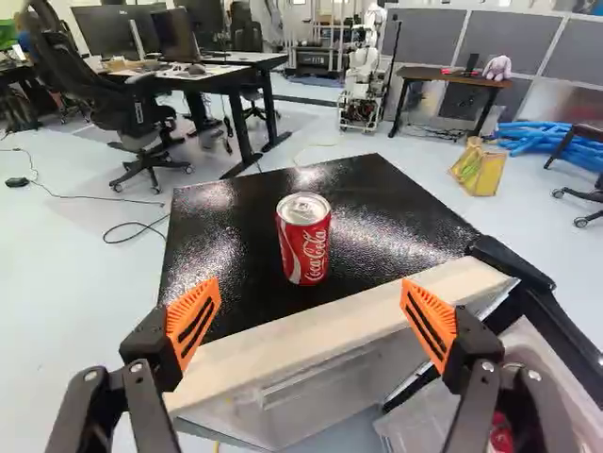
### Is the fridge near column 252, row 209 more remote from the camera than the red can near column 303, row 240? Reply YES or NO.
YES.

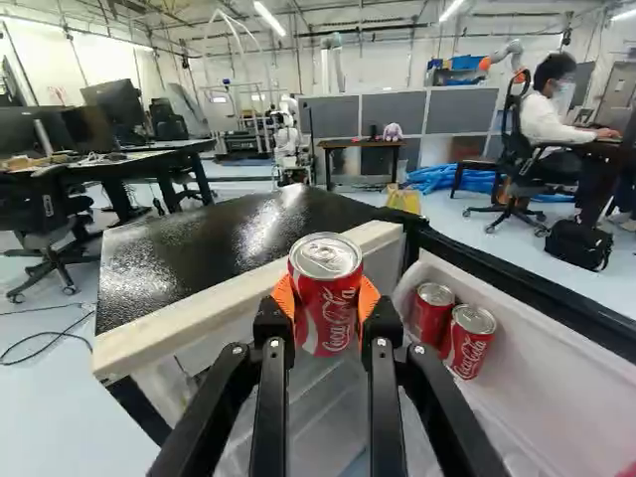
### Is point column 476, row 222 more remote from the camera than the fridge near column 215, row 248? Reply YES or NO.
YES.

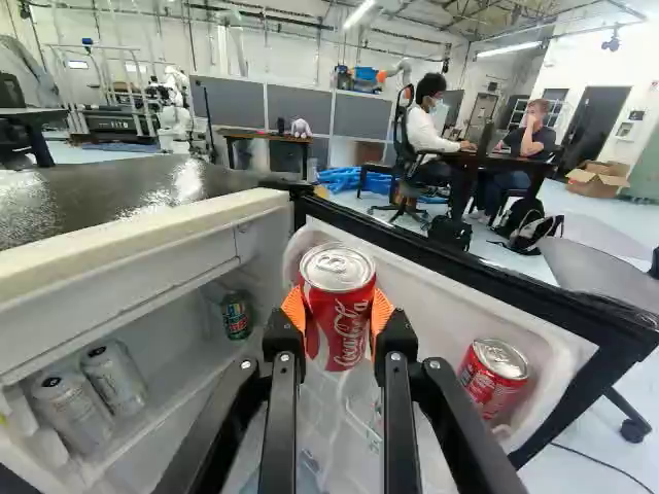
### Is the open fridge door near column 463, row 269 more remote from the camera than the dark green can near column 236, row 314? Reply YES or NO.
NO.

